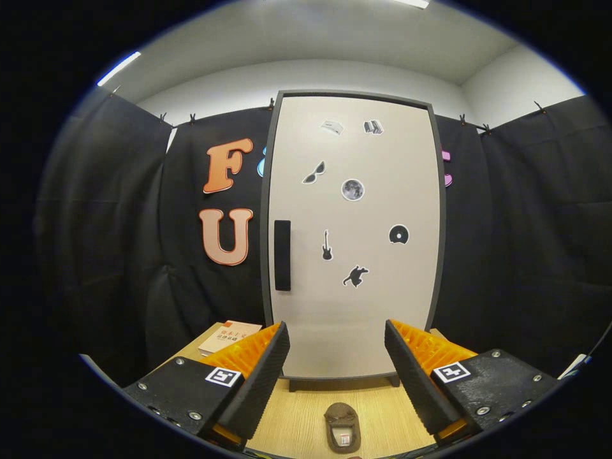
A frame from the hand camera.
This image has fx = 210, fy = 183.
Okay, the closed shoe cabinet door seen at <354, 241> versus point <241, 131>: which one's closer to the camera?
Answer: closed shoe cabinet door seen at <354, 241>
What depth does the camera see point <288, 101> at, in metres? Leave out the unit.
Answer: 0.361
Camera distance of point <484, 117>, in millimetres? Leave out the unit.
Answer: 741
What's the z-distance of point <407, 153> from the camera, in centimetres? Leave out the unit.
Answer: 34.5
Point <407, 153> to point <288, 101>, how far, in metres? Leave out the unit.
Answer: 0.273
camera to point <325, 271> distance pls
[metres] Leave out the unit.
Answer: 0.364
